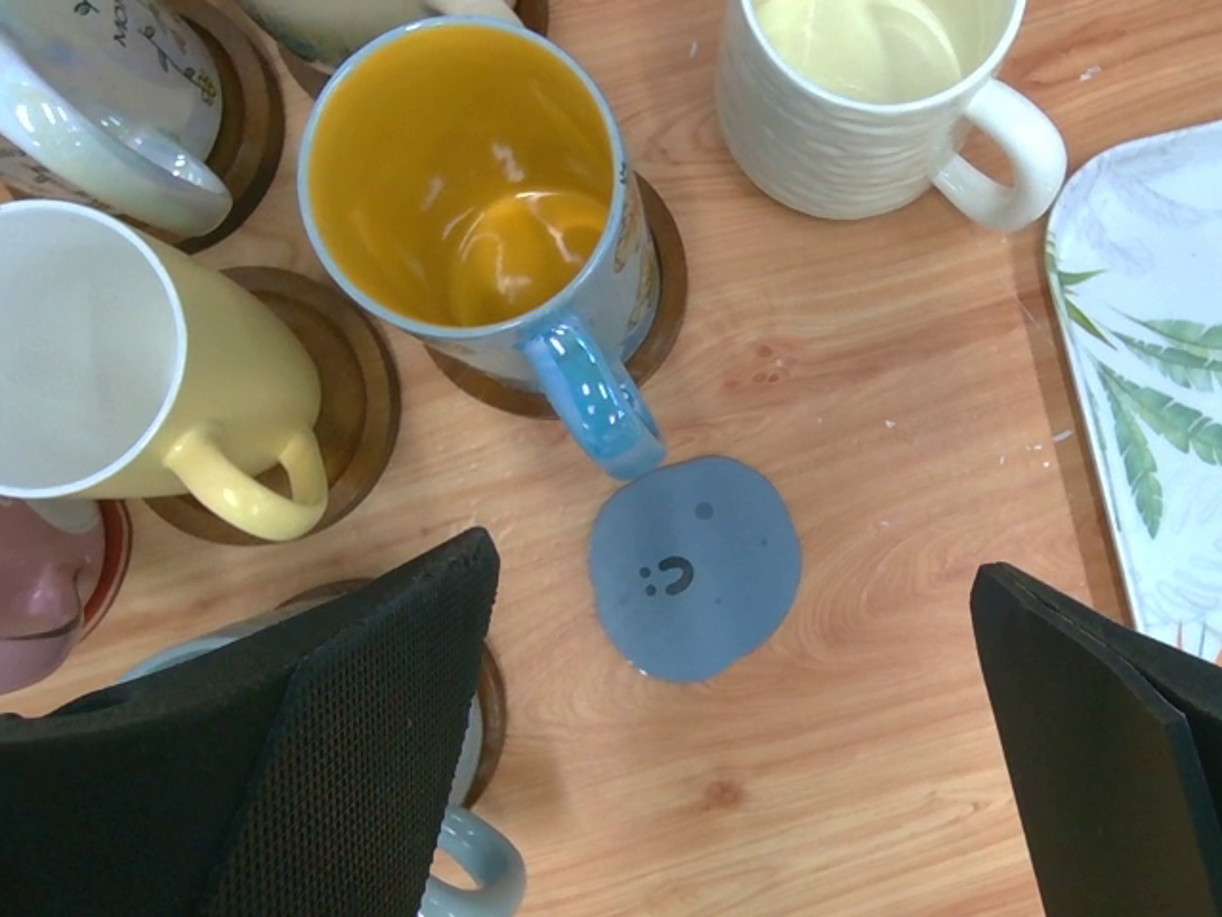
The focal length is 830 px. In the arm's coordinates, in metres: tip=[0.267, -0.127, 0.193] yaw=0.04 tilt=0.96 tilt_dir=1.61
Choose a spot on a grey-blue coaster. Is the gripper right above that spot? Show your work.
Grey-blue coaster: pixel (695, 543)
Going straight down, the gripper lands at: (733, 554)
Gap right in the image ≈ -0.016 m
Gap up in the image ≈ 0.004 m
Image right, in the arm's axes = (cos(yaw), sin(yaw)) = (cos(0.04), sin(0.04)) = (0.999, 0.040)
Image up, in the arm's axes = (-sin(yaw), cos(yaw)) = (-0.040, 0.999)
Move = gap right * image right + gap up * image up = -0.016 * (0.999, 0.040) + 0.004 * (-0.040, 0.999) = (-0.016, 0.003) m
Target = tip + move = (0.267, -0.127) + (-0.016, 0.003) = (0.251, -0.124) m
Length of the move = sqrt((-0.016)^2 + 0.003^2) = 0.016 m
Lined up (within 0.02 m)? 0.016 < 0.02, so yes
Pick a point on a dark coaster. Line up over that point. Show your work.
Dark coaster: pixel (359, 421)
Going straight down, the gripper lands at: (733, 554)
Gap right in the image ≈ -0.148 m
Gap up in the image ≈ 0.049 m
Image right, in the arm's axes = (cos(yaw), sin(yaw)) = (cos(0.04), sin(0.04)) = (0.999, 0.040)
Image up, in the arm's axes = (-sin(yaw), cos(yaw)) = (-0.040, 0.999)
Move = gap right * image right + gap up * image up = -0.148 * (0.999, 0.040) + 0.049 * (-0.040, 0.999) = (-0.150, 0.043) m
Target = tip + move = (0.267, -0.127) + (-0.150, 0.043) = (0.117, -0.084) m
Length of the move = sqrt((-0.150)^2 + 0.043^2) = 0.156 m
Lined up before the move (within 0.02 m)? 0.156 >= 0.02, so no
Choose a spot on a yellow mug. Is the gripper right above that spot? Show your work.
Yellow mug: pixel (117, 381)
Going straight down, the gripper lands at: (733, 554)
Gap right in the image ≈ -0.218 m
Gap up in the image ≈ 0.056 m
Image right, in the arm's axes = (cos(yaw), sin(yaw)) = (cos(0.04), sin(0.04)) = (0.999, 0.040)
Image up, in the arm's axes = (-sin(yaw), cos(yaw)) = (-0.040, 0.999)
Move = gap right * image right + gap up * image up = -0.218 * (0.999, 0.040) + 0.056 * (-0.040, 0.999) = (-0.220, 0.047) m
Target = tip + move = (0.267, -0.127) + (-0.220, 0.047) = (0.047, -0.080) m
Length of the move = sqrt((-0.220)^2 + 0.047^2) = 0.225 m
Lined up (within 0.02 m)? 0.225 >= 0.02, so no
